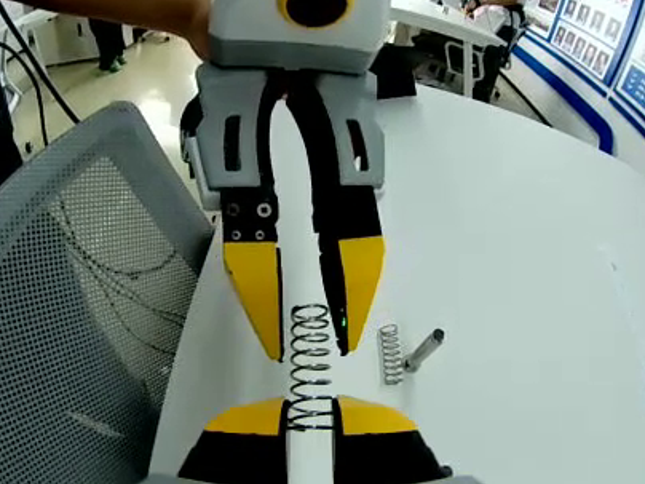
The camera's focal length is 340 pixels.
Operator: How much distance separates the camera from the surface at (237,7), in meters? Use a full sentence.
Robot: The surface at (237,7) lies at roughly 0.100 m from the camera.
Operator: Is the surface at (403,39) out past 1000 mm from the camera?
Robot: Yep.
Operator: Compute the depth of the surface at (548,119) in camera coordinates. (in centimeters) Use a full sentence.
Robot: The estimated depth of the surface at (548,119) from the camera is 266.8 cm.
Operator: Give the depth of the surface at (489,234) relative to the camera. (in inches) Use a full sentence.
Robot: The camera sees the surface at (489,234) at a depth of 15.4 in.
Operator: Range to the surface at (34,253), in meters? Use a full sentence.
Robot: Seen from the camera, the surface at (34,253) lies at a depth of 0.171 m.
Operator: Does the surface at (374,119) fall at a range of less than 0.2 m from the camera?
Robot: Yep.
